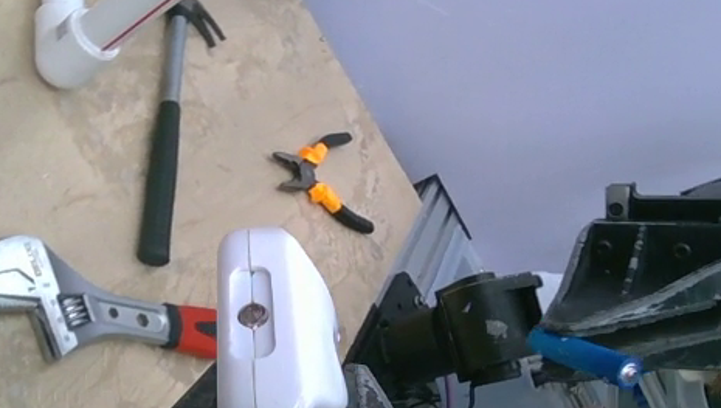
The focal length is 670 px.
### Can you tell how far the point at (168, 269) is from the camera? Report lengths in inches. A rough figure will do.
I'd estimate 17 in.

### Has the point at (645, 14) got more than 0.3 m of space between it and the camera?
Yes

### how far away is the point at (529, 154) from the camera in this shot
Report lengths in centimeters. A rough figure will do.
Approximately 80 cm.

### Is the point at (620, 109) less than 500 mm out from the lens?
No

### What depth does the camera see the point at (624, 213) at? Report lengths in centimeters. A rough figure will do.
Estimated at 30 cm.

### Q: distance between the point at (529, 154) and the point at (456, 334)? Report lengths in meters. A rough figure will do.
My estimate is 0.34 m.

